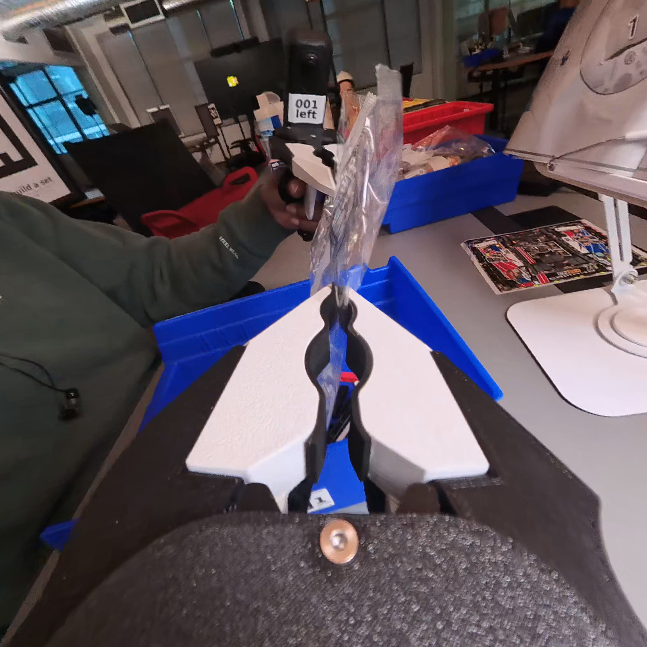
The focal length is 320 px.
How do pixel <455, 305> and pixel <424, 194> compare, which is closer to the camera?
Pixel <455, 305>.

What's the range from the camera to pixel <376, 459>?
71 mm.

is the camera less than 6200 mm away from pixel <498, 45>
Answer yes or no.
Yes.

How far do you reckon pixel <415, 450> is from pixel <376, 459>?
9 mm.

